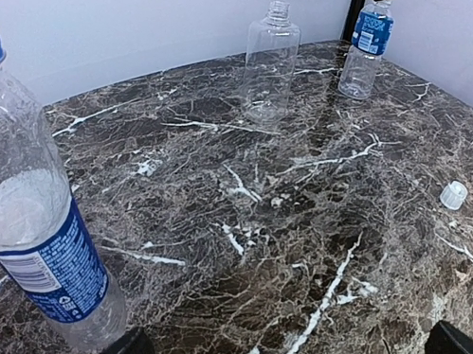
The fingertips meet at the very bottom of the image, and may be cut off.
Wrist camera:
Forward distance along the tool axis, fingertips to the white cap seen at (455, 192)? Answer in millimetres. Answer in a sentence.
The white cap seen at (455, 192) lies ahead of the gripper tips, along the gripper axis, by 280 millimetres.

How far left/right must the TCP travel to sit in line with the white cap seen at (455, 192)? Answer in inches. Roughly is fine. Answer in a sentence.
Lining my fingers up with the white cap seen at (455, 192) takes a sideways move of 9 inches right.

